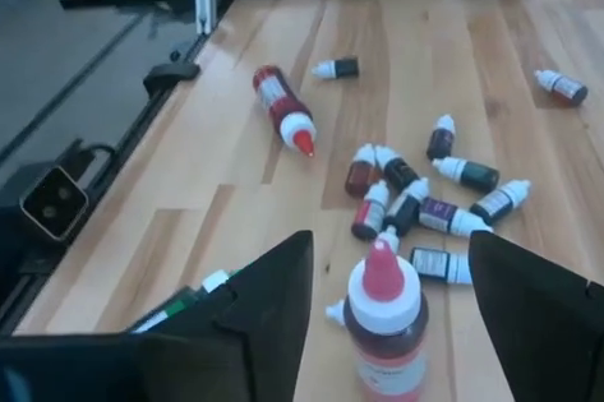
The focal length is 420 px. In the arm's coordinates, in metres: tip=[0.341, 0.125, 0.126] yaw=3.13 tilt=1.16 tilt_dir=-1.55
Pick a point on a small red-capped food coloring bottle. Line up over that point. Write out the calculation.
Small red-capped food coloring bottle: pixel (287, 110)
Spot straight below the gripper: (394, 350)
Error right in the image: about -0.074 m
Error up in the image: about 0.219 m
Image right, in the arm's axes = (cos(yaw), sin(yaw)) = (cos(3.13), sin(3.13)) = (-1.000, 0.012)
Image up, in the arm's axes = (-sin(yaw), cos(yaw)) = (-0.012, -1.000)
Move = error right * image right + error up * image up = -0.074 * (-1.000, 0.012) + 0.219 * (-0.012, -1.000) = (0.071, -0.220) m
Target = tip + move = (0.341, 0.125) + (0.071, -0.220) = (0.412, -0.095) m
Length of the move = sqrt(0.071^2 + (-0.220)^2) = 0.231 m
Lined up already (within 0.02 m)? 0.231 >= 0.02, so no
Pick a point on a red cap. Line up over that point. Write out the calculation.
Red cap: pixel (383, 278)
Spot straight below the gripper: (394, 350)
Error right in the image: about -0.003 m
Error up in the image: about 0.013 m
Image right, in the arm's axes = (cos(yaw), sin(yaw)) = (cos(3.13), sin(3.13)) = (-1.000, 0.012)
Image up, in the arm's axes = (-sin(yaw), cos(yaw)) = (-0.012, -1.000)
Move = error right * image right + error up * image up = -0.003 * (-1.000, 0.012) + 0.013 * (-0.012, -1.000) = (0.003, -0.013) m
Target = tip + move = (0.341, 0.125) + (0.003, -0.013) = (0.344, 0.112) m
Length of the move = sqrt(0.003^2 + (-0.013)^2) = 0.013 m
Lined up already (within 0.02 m)? 0.013 < 0.02, so yes
